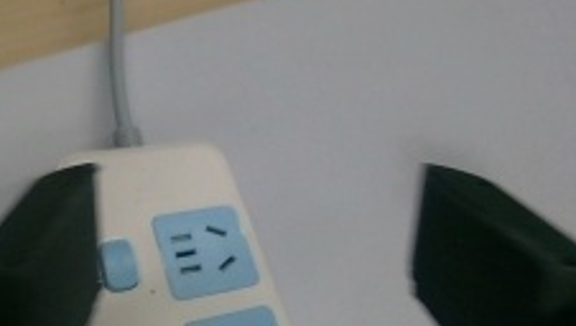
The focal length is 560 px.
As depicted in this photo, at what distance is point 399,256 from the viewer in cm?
27.3

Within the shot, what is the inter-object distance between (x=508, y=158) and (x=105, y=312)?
0.835 feet

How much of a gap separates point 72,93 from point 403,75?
0.200m

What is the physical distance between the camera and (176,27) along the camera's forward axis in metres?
0.307

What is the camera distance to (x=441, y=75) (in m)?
0.367

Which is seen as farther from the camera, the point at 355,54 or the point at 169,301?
the point at 355,54

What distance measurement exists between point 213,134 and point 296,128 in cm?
4.8

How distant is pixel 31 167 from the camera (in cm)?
22.6

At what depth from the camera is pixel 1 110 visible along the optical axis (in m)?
0.236

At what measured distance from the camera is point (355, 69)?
1.114 ft

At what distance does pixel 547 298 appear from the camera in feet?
0.240

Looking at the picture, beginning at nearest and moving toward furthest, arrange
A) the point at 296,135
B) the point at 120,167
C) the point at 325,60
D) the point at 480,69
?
1. the point at 120,167
2. the point at 296,135
3. the point at 325,60
4. the point at 480,69

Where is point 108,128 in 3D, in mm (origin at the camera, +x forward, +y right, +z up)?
(252, -85, 16)

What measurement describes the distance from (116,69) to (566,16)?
370 millimetres

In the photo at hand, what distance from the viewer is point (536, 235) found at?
0.080 metres

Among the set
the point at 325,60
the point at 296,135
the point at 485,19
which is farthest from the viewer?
the point at 485,19

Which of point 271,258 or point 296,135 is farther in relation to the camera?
point 296,135

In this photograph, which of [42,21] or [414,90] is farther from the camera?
[414,90]

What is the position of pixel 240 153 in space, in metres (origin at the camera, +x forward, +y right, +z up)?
(0.273, -0.024, 0.004)

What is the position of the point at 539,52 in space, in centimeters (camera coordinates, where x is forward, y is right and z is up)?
(42.2, 17.6, 7.9)

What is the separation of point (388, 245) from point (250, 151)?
0.080m

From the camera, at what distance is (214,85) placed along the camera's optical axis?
292mm

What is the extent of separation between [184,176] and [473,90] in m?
0.223
